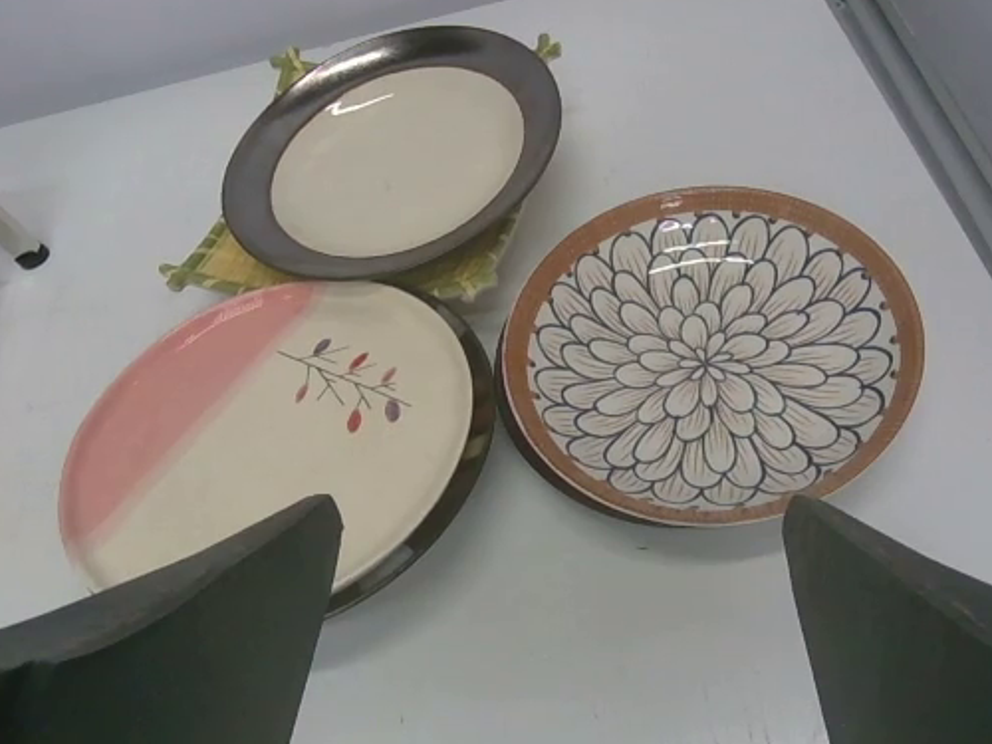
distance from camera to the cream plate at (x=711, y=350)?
0.405m
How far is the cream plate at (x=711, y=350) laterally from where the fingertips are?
right by 0.079m
